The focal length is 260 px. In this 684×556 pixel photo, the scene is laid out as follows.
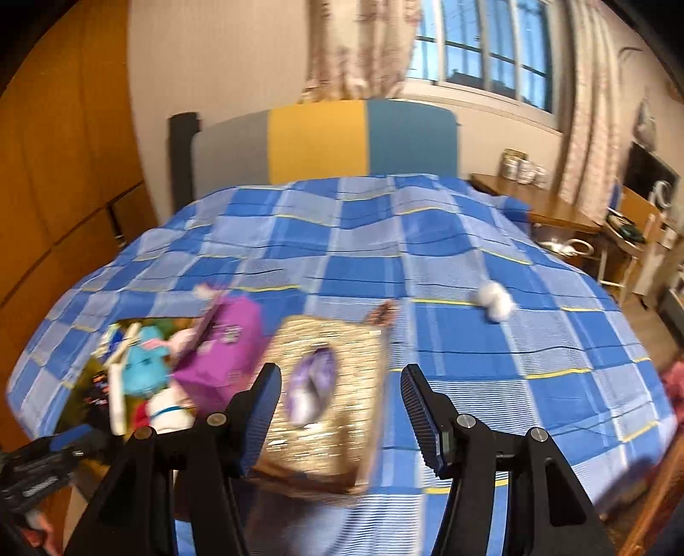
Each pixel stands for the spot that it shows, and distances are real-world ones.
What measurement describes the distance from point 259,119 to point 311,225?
0.599 metres

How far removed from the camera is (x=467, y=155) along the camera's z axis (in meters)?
1.100

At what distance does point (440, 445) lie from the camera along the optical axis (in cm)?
6.9

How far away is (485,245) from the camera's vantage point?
53.0 centimetres

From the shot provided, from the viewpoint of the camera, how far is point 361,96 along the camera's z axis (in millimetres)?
882

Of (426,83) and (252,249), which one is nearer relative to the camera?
(252,249)

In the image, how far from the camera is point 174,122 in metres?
0.850

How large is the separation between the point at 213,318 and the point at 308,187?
2.343ft

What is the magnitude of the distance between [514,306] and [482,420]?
25.2 cm

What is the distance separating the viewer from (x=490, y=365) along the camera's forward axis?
333mm

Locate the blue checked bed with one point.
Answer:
[470, 342]

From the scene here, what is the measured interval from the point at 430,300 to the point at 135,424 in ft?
1.624

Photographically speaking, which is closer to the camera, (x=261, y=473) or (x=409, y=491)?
(x=261, y=473)

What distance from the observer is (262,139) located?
866 mm

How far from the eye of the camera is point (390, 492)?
0.684 ft

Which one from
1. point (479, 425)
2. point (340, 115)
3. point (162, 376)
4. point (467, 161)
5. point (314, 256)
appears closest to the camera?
point (479, 425)

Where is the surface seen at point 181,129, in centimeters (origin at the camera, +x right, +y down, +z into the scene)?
(-74.4, -79.8, 88.0)

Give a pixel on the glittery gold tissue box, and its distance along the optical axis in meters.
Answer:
[329,398], 0.197 meters

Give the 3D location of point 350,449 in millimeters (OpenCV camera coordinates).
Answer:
(8, 106, 164)
